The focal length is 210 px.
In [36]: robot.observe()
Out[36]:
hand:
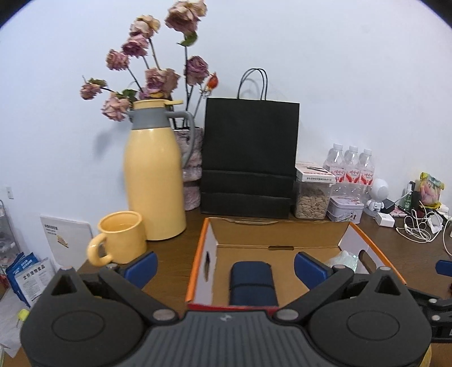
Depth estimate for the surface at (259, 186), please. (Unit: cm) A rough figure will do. Looks like 58 centimeters.
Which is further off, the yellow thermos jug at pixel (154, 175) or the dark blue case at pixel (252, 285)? I'd go with the yellow thermos jug.
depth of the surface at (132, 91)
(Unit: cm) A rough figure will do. It's 48 centimeters away.
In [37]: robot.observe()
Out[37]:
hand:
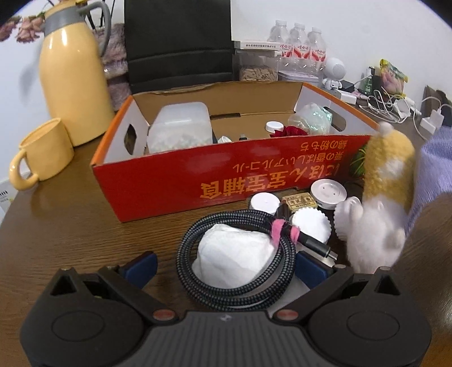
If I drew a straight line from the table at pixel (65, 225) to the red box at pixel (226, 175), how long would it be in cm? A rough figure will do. It comes to 20 centimeters.
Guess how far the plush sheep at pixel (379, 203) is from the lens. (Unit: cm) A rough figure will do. Around 12 centimeters.
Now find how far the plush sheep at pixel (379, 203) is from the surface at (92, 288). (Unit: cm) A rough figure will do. It's about 18 centimeters.
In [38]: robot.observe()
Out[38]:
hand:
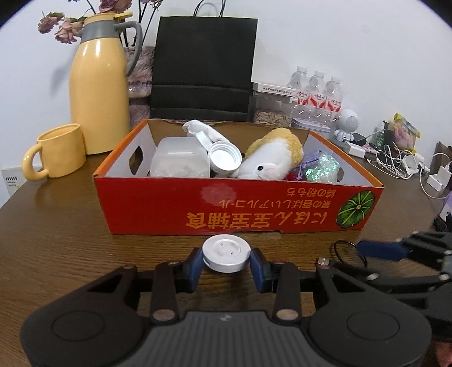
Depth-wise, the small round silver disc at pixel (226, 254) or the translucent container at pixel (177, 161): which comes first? The small round silver disc, I think.
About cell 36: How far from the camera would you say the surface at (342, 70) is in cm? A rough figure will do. 52 centimeters or so.
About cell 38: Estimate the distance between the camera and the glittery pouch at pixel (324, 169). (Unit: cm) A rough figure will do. 28 centimeters.
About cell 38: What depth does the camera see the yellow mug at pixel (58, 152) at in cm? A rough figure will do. 27 centimeters, roughly.
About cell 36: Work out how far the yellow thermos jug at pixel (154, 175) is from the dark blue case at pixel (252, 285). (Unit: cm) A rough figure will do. ~29 centimeters
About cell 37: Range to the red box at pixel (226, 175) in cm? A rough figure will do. About 18 centimeters from the camera.
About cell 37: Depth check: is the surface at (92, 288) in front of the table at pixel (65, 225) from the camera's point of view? Yep.
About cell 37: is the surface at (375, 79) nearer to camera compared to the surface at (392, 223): Nope.
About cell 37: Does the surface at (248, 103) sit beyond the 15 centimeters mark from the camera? Yep.
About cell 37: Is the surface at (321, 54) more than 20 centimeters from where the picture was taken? Yep.
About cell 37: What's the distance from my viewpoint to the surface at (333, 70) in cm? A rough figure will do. It's about 50 centimeters away.
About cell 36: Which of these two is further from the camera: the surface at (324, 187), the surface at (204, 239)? The surface at (324, 187) is deeper.
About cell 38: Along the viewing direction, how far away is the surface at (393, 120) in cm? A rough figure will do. Roughly 60 centimeters from the viewpoint.
